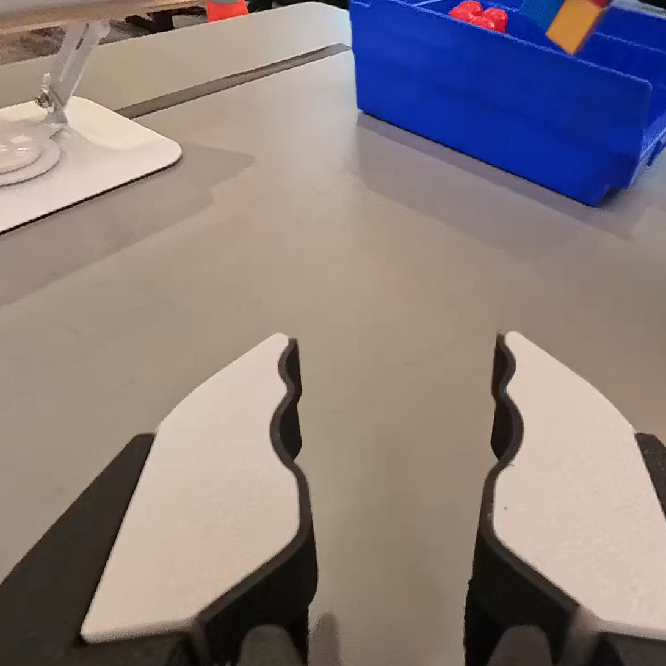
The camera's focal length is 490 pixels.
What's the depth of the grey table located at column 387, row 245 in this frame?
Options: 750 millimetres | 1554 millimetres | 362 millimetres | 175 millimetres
362 millimetres
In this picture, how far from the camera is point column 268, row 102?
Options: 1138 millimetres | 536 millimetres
536 millimetres
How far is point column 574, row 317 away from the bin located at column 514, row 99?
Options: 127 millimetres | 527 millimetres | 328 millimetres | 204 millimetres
204 millimetres
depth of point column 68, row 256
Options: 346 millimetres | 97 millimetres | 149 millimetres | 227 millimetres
346 millimetres
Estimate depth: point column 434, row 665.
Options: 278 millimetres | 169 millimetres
169 millimetres
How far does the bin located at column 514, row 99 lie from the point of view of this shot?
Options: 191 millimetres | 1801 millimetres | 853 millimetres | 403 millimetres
403 millimetres
